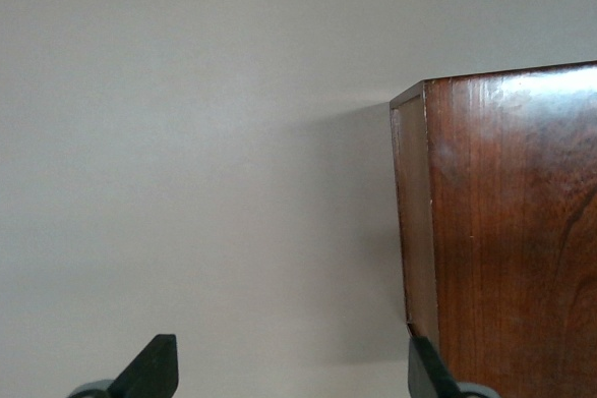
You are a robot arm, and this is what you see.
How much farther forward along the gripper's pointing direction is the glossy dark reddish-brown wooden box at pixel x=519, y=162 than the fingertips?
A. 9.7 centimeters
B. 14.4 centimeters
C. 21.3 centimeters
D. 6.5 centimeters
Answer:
C.
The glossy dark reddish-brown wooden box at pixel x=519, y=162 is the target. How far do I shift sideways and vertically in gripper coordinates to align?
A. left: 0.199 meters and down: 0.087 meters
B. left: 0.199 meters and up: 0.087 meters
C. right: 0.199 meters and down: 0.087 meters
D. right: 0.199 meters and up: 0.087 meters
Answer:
D.
